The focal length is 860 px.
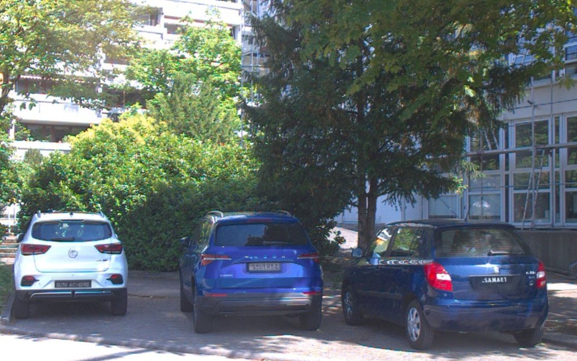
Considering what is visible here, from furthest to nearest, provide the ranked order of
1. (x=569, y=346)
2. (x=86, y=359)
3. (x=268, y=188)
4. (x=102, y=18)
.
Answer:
(x=268, y=188)
(x=102, y=18)
(x=569, y=346)
(x=86, y=359)

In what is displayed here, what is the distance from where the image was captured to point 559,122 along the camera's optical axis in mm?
23500

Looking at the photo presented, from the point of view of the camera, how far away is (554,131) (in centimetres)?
2374

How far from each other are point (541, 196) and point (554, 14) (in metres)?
10.8

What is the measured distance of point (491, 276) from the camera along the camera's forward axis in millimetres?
9977

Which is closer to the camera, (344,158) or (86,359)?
(86,359)

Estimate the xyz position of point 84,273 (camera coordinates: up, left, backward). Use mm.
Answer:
(-1358, 3128, -12937)

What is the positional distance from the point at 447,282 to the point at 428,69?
17.3ft

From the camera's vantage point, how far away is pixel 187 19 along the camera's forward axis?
5217 centimetres

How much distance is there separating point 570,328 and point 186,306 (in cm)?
604

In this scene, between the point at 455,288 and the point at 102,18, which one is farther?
the point at 102,18

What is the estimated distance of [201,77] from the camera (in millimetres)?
52475

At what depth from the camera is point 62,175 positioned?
22.3m

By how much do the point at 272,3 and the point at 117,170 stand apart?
691cm

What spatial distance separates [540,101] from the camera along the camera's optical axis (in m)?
24.1

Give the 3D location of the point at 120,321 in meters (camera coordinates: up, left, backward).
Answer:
(-2.02, 2.53, -12.70)

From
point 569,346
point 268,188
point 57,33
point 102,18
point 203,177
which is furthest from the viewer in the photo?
point 203,177

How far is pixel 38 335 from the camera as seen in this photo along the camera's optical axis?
11.5m

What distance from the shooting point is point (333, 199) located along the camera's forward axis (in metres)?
17.5

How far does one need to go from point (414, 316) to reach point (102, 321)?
193 inches

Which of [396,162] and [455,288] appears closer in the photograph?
[455,288]

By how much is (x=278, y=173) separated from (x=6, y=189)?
370 inches

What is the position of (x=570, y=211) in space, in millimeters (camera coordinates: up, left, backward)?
(-792, -7659, -23678)
